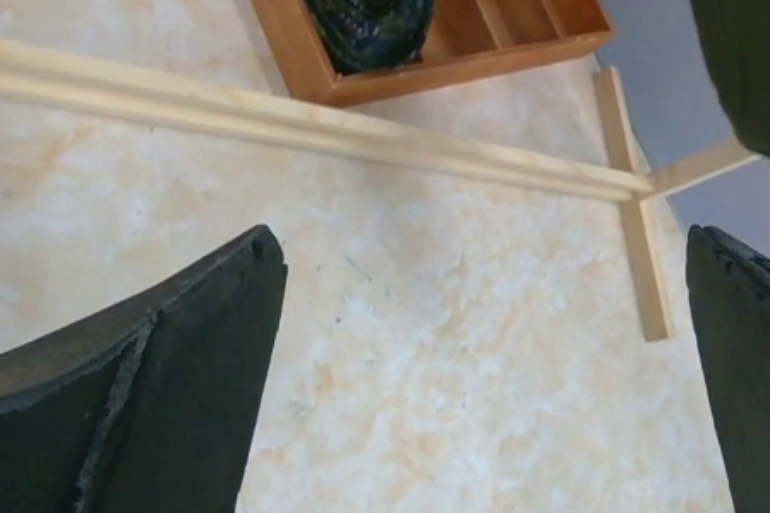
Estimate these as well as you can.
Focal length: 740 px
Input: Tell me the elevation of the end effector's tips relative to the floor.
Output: 32.0 centimeters
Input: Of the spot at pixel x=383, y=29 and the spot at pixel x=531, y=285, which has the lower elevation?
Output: the spot at pixel x=531, y=285
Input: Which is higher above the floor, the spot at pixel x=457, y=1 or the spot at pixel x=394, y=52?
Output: the spot at pixel x=394, y=52
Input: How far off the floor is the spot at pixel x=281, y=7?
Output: 3.0 centimeters
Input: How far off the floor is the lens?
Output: 43.0 centimeters
